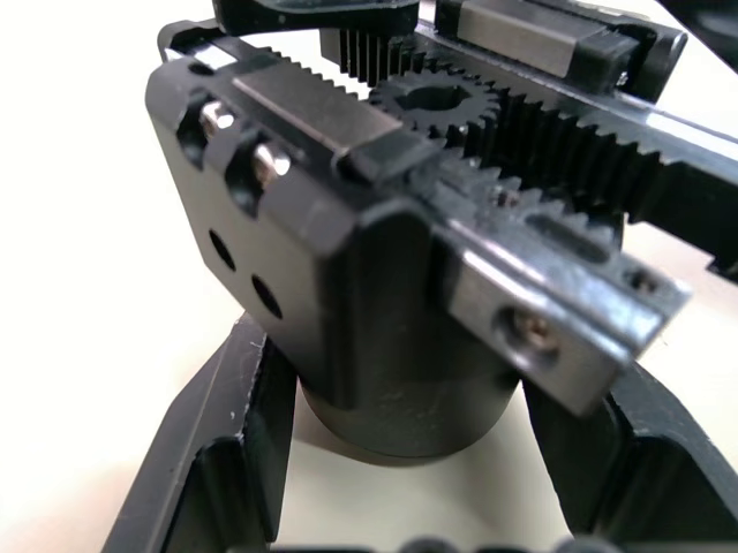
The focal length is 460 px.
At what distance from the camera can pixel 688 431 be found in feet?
0.197

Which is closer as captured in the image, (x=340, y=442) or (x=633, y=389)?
(x=633, y=389)

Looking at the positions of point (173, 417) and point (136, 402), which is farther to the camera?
point (136, 402)

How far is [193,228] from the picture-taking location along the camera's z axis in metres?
0.066

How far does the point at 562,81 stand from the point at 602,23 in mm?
11

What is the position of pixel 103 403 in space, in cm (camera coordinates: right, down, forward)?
(-5.7, 2.7, 9.5)

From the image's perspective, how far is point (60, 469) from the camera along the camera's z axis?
8.6 cm

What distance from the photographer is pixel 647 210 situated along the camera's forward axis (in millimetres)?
57

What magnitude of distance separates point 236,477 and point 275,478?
0.034ft

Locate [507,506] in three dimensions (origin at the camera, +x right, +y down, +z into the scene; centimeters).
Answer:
(2.6, 4.4, 8.6)

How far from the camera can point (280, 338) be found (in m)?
0.064

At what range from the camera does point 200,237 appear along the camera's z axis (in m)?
0.066

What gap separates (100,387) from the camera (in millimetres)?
97

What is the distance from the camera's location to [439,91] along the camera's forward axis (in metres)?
0.061

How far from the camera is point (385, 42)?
0.069m

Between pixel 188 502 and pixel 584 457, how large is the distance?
0.184ft

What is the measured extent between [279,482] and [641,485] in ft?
0.174

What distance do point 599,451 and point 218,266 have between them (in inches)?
2.41

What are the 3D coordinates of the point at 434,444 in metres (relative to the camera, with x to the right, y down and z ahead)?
(0.011, 0.030, 0.082)

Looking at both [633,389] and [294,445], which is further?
[294,445]
